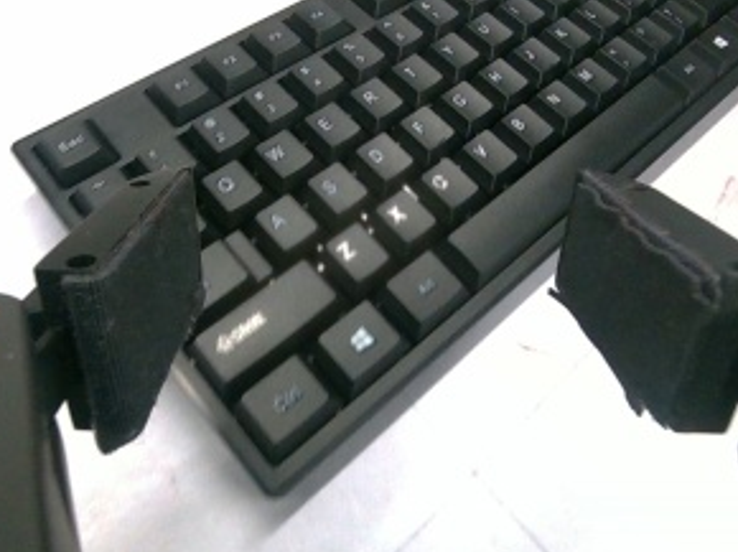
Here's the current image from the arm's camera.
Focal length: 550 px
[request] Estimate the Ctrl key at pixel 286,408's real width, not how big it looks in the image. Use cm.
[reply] 2.0 cm
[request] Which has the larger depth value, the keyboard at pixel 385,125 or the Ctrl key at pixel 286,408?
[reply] the keyboard
